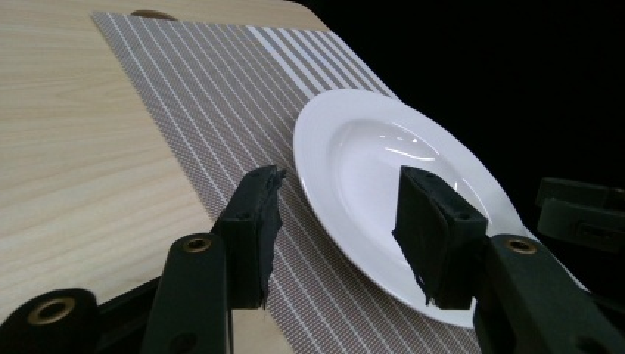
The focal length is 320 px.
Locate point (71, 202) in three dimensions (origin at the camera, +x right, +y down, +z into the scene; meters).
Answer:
(-0.126, 0.013, 0.165)

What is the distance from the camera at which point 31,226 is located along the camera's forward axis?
0.495 ft

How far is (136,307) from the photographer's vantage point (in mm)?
63

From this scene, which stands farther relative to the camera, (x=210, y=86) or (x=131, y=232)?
(x=210, y=86)

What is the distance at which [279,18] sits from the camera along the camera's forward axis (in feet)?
1.36

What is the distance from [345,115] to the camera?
276 millimetres

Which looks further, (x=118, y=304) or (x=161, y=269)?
(x=161, y=269)

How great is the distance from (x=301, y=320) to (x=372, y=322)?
0.05m

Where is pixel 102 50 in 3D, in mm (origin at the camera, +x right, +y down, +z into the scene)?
(-160, -96, 241)

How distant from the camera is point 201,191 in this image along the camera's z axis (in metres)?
0.20

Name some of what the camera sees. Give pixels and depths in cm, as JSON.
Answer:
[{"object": "placemat", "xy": [221, 96], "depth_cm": 26.8}, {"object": "plate", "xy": [383, 168], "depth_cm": 29.4}]

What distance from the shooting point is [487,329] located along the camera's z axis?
0.07 meters

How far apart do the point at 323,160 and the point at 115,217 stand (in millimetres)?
132

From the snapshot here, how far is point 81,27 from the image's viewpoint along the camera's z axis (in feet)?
0.81

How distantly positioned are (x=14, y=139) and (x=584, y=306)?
9.58 inches

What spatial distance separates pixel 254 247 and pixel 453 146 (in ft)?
0.98

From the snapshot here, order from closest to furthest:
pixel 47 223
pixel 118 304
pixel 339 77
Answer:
pixel 118 304, pixel 47 223, pixel 339 77

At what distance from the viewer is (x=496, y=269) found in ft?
0.22
